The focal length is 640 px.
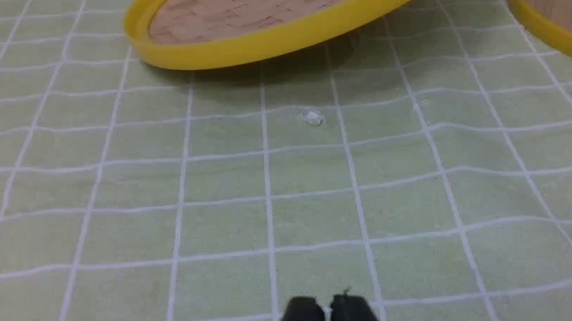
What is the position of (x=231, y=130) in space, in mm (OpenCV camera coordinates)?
(-33, -19, 394)

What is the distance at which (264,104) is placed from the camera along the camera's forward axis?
0.411 metres

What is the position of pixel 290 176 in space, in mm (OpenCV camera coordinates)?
(3, 9, 356)

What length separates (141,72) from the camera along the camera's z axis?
0.453 meters

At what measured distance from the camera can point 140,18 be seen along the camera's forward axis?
1.567 feet

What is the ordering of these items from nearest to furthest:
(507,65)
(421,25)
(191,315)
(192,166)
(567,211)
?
(191,315)
(567,211)
(192,166)
(507,65)
(421,25)

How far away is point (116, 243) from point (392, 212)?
0.466 feet

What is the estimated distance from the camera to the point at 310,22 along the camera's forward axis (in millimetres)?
355

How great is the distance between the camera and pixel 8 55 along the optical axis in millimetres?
493

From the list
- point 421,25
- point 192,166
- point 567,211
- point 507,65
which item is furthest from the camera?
point 421,25

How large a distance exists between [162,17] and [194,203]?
0.662ft

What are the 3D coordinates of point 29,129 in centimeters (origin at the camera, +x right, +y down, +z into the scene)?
(-16.2, -1.9, 41.2)

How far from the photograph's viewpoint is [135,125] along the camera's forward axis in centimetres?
40.4

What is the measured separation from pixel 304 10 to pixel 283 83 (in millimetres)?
68

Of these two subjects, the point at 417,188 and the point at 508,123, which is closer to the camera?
the point at 417,188

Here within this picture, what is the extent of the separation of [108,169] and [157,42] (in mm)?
118

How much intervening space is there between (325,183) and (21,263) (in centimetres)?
16.0

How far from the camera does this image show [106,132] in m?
0.401

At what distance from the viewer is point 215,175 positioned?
1.188 ft

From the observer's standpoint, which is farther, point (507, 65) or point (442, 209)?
point (507, 65)

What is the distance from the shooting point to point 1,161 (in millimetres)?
388

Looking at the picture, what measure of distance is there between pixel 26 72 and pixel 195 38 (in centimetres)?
12.5

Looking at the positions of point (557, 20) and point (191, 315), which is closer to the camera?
point (191, 315)
